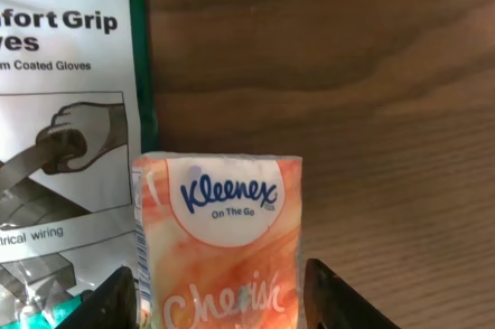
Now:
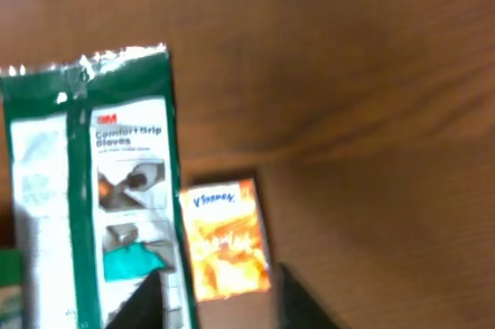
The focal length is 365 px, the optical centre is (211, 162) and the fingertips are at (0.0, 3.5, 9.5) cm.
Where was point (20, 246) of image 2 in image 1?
out of view
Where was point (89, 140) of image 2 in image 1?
out of view
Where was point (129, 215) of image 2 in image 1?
[47, 234]
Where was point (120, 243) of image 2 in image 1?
[27, 303]
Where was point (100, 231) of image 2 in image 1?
out of view
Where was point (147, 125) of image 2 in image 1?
[81, 8]
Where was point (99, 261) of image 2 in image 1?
out of view
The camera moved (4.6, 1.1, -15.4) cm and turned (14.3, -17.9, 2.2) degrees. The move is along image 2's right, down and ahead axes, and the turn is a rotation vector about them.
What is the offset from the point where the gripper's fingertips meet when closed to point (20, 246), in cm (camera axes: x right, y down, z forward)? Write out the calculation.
Match in image 1: out of view, so can't triangulate
Depth by eye ≈ 27.4 cm
Right of the camera ≈ -14.5 cm
Down from the camera ≈ 6.4 cm
From the fingertips = (right, down, depth) - fingertips = (-14.5, 6.4, 27.4) - (0.0, 3.5, 9.5) = (-14.5, 2.9, 17.9) cm
Between the fingers? no
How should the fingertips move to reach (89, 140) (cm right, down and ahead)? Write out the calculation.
Match in image 1: out of view, so can't triangulate
Depth by eye ≈ 27.8 cm
Right of the camera = (x - centre x) × depth / focal length = (89 - 211) × 27.8 / 365 = -9.3 cm
Down from the camera = (y - centre y) × depth / focal length = (140 - 162) × 27.8 / 365 = -1.7 cm
From the fingertips = (right, down, depth) - fingertips = (-9.3, -1.7, 27.8) - (0.0, 3.5, 9.5) = (-9.3, -5.2, 18.3) cm
Between the fingers? no
